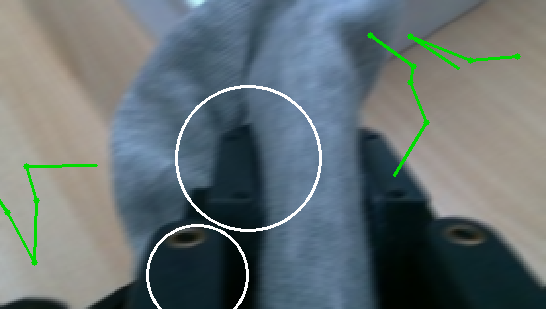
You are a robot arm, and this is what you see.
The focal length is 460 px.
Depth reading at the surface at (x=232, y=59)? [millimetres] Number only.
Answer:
103
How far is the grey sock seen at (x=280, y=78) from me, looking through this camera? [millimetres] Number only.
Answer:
90
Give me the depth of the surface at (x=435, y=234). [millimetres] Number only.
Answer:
71
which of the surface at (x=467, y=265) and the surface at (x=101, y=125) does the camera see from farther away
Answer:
surface at (x=101, y=125)
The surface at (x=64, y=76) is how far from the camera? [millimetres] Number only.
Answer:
244
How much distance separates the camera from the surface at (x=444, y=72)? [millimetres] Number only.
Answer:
269
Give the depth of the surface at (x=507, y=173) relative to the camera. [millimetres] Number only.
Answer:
237
